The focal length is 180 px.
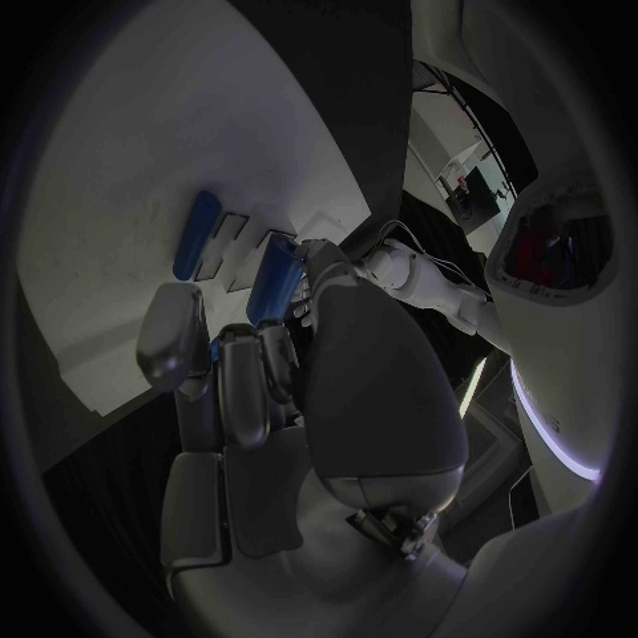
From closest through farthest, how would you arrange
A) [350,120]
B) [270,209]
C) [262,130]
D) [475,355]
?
[262,130] < [350,120] < [270,209] < [475,355]

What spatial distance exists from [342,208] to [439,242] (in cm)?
128.1

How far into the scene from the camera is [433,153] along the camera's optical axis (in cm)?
94.0

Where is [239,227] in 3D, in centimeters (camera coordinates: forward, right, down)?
(10.3, -4.8, -4.7)

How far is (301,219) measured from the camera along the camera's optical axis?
169 millimetres

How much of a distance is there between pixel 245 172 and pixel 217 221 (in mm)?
28

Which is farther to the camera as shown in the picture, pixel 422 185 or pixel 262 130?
pixel 422 185

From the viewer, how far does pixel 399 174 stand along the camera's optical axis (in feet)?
0.73

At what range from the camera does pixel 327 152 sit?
0.11m

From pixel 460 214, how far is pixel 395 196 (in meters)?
1.39

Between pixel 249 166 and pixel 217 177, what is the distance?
1.9 cm

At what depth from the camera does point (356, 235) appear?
1.219 feet

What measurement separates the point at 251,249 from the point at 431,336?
1.39 m

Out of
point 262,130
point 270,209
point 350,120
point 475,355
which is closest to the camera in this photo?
point 262,130

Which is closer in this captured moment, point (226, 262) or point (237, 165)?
point (237, 165)

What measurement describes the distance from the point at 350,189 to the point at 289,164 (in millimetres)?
103

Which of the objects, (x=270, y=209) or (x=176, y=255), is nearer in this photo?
(x=176, y=255)

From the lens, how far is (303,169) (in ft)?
0.37

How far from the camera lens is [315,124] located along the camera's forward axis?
8.3 centimetres

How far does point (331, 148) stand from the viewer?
10.9cm

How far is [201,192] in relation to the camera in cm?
7.4

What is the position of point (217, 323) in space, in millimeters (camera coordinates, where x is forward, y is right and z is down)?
(240, -144, 6)

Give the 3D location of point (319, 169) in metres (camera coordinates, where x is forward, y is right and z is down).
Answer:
(0.122, 0.004, -0.094)
